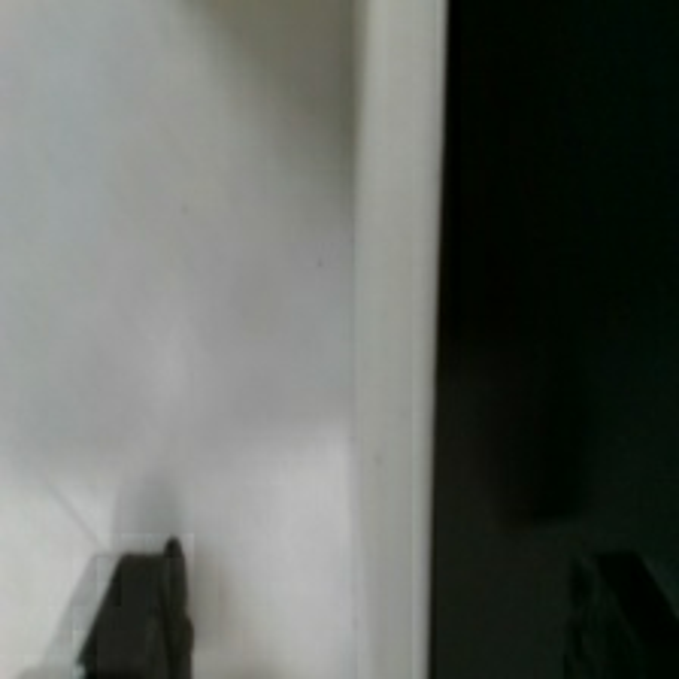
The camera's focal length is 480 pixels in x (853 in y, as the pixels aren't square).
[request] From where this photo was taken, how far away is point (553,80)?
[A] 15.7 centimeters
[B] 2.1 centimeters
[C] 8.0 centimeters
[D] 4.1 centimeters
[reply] [C] 8.0 centimeters
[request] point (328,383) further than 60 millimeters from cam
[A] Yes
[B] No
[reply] [A] Yes
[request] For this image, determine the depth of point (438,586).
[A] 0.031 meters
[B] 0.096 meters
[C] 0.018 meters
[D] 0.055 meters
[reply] [B] 0.096 meters
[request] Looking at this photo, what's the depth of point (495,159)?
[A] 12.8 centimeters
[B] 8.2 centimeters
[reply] [B] 8.2 centimeters
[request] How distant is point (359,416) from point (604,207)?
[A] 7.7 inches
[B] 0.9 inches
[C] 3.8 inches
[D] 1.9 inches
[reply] [D] 1.9 inches
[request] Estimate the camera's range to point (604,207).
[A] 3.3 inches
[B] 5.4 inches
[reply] [A] 3.3 inches
